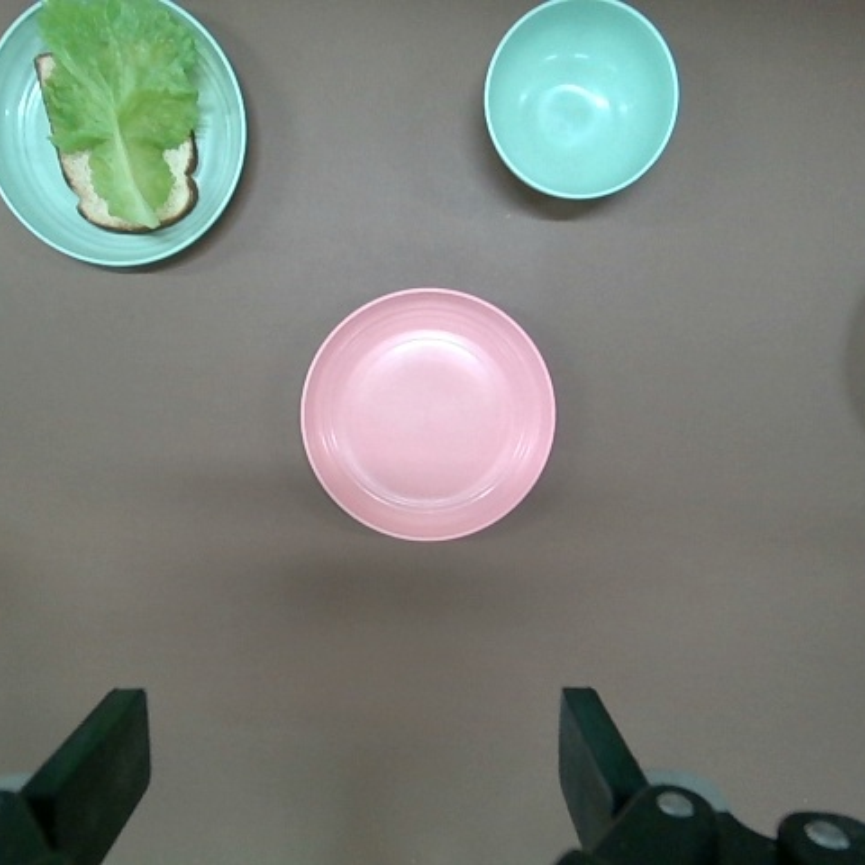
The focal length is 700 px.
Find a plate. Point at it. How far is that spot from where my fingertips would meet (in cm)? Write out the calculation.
Where the fingertips would meet: pixel (356, 704), depth ≈ 16.4 cm
Plate: pixel (427, 395), depth ≈ 56.2 cm
Forward = object depth - fingertip depth = 56.2 - 16.4 = 39.8 cm
Right of the fingertips ≈ 3.3 cm
Down from the fingertips ≈ -9.8 cm
Total distance = sqrt(forward^2 + right^2 + down^2) = sqrt(39.8^2 + 3.3^2 + (-9.8)^2) = 41.1 cm
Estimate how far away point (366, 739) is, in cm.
60.9
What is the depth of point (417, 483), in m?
0.570
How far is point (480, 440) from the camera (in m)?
0.565
